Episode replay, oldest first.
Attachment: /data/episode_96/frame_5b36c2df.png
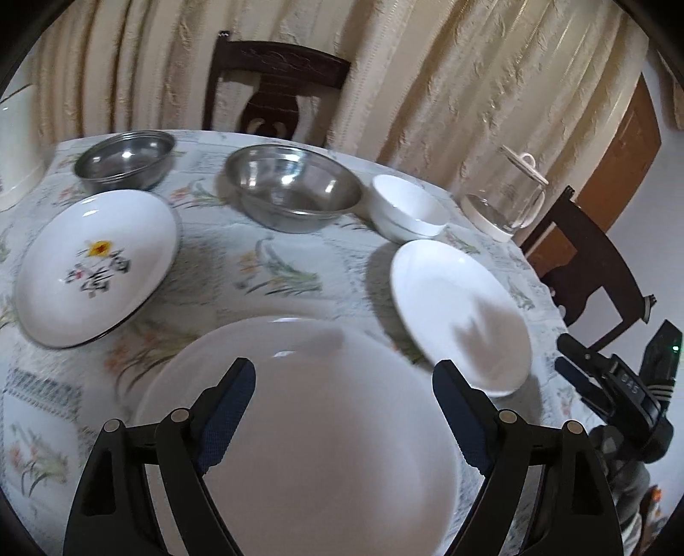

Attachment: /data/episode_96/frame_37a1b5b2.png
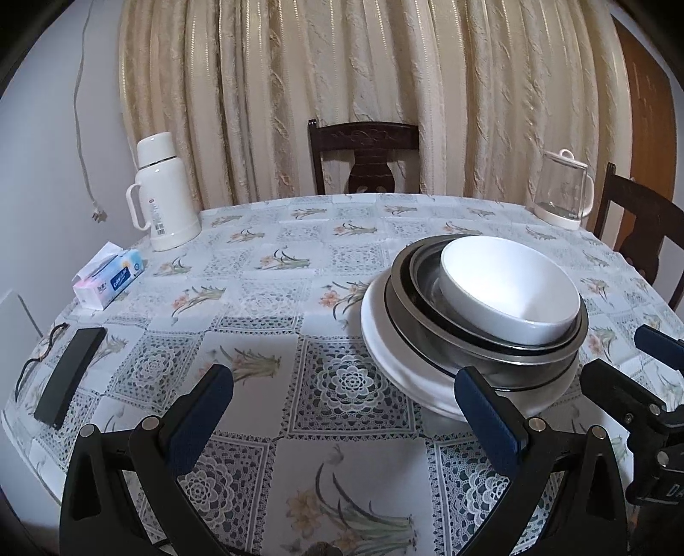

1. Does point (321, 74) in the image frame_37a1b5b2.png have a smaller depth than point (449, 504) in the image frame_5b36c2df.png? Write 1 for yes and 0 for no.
0
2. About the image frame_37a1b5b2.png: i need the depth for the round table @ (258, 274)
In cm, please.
About 35 cm
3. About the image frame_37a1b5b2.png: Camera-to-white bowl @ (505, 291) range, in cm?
About 20 cm
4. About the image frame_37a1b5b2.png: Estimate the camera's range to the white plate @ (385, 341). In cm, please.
About 17 cm
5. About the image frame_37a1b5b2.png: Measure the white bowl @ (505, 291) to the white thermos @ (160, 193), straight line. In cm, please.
About 57 cm
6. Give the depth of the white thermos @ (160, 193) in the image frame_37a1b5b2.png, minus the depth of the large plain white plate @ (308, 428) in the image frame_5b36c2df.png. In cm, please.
24 cm
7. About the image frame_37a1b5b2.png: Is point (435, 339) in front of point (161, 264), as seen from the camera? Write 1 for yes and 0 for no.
1
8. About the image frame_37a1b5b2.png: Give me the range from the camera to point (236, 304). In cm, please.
About 29 cm
